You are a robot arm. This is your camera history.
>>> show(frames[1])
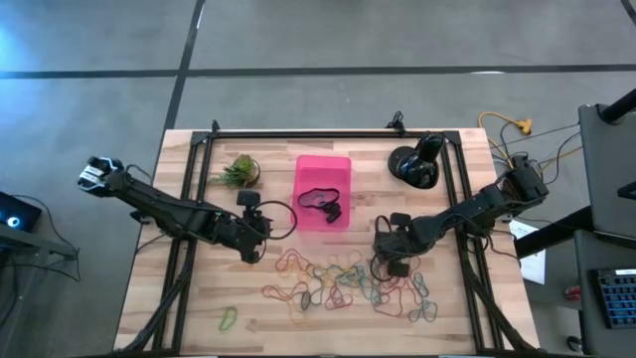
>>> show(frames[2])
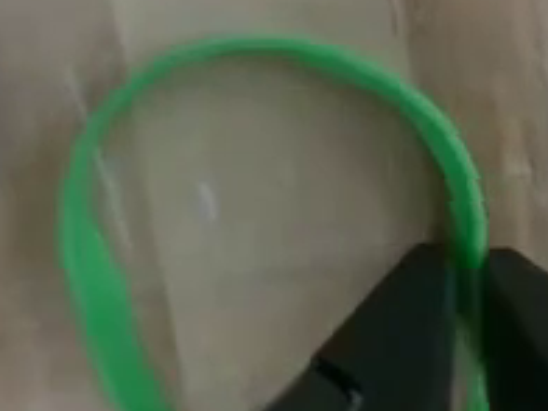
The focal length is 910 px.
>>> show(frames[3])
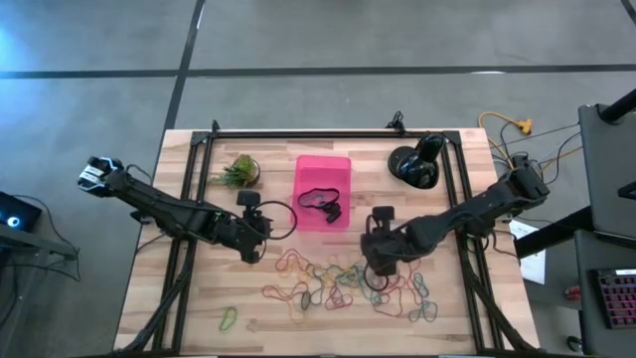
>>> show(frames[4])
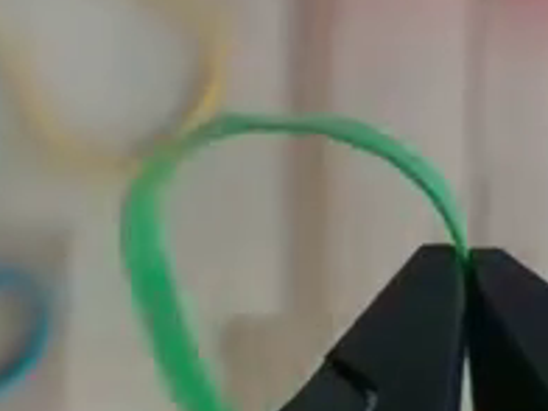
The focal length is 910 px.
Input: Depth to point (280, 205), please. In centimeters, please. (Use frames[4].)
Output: The depth is 19.8 cm.
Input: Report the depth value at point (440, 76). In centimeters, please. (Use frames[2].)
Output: Close to 10.2 cm.
